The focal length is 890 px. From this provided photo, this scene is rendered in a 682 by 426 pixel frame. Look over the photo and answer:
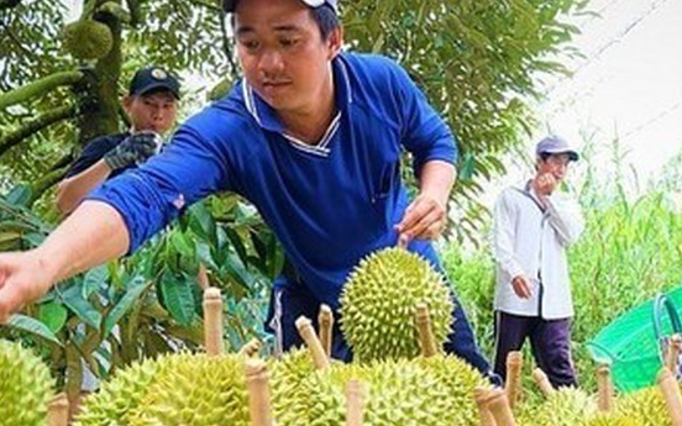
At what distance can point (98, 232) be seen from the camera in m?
1.07

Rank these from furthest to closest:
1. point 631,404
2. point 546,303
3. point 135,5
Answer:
point 546,303, point 135,5, point 631,404

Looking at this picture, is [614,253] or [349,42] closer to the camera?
[349,42]

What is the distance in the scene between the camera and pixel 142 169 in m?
1.22

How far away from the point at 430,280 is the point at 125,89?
3.51 metres

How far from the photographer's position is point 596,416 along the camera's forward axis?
0.79 metres

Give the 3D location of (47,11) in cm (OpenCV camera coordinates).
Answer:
(-137, -94, 428)

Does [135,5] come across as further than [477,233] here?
No

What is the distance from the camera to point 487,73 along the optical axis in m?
3.60

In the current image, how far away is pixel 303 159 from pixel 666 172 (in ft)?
16.6

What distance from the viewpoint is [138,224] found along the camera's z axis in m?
1.13

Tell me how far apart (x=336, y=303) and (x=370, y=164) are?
0.24 meters

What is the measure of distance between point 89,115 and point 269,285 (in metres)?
1.69

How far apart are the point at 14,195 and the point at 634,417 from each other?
159 cm

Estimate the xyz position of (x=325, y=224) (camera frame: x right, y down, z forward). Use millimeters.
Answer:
(-25, 19, 1489)

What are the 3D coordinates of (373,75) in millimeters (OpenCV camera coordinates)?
(56, -232, 1526)

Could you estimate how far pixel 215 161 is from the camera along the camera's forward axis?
1.37 m

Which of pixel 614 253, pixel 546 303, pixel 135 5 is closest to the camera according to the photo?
pixel 135 5

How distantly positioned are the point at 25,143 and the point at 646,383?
288 centimetres

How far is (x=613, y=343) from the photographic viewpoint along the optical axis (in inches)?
97.5

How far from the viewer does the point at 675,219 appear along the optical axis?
5.56 meters

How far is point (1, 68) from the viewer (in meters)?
4.08

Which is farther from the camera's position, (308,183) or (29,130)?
(29,130)
